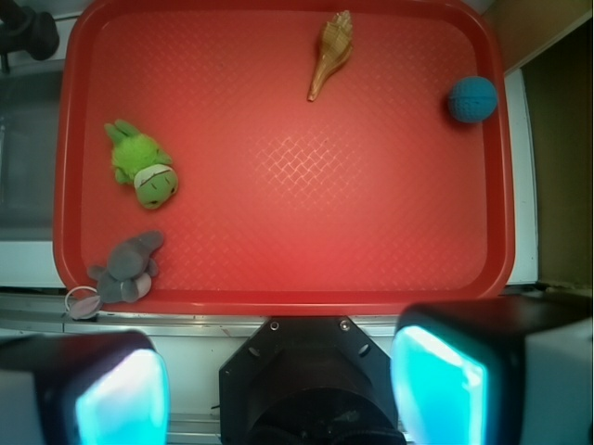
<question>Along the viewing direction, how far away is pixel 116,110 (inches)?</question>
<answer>around 10.8 in</answer>
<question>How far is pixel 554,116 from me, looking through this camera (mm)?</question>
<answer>around 260 mm</answer>
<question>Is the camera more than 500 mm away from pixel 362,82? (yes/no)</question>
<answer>no</answer>
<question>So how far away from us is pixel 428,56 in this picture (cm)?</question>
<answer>around 28.3 cm</answer>
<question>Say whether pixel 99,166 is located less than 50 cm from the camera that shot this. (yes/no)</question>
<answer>yes</answer>
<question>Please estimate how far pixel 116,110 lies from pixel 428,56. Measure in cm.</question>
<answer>around 30.0 cm</answer>
